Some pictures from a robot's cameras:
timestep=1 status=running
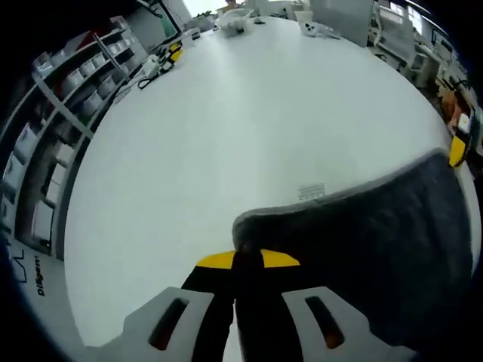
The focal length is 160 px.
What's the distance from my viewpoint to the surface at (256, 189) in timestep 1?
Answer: about 157 millimeters
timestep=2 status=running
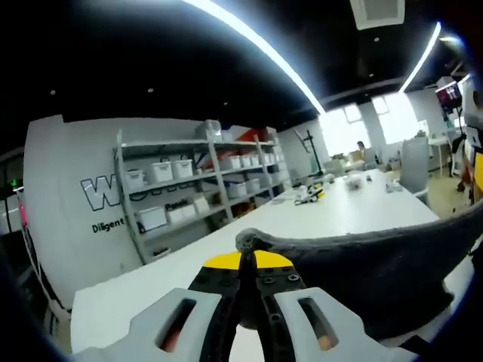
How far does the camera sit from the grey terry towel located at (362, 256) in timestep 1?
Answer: about 97 millimeters
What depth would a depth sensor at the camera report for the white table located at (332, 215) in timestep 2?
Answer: about 704 millimeters
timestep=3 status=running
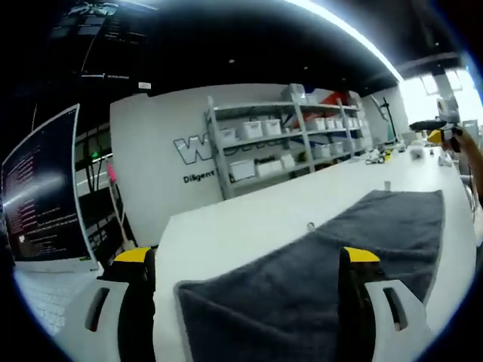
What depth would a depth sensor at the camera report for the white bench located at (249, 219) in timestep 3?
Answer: about 614 millimeters
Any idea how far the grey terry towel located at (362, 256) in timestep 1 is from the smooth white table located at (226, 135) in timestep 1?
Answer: about 204 millimeters
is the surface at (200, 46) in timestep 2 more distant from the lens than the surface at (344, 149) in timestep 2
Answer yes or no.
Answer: no
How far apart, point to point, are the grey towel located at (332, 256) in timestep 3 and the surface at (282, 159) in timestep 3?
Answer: about 2641 millimeters
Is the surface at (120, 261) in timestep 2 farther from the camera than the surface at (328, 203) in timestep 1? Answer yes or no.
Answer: yes
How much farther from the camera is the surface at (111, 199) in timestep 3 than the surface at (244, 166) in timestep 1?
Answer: 1907 millimeters
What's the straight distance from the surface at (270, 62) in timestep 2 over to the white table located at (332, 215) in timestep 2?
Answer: about 2656 millimeters
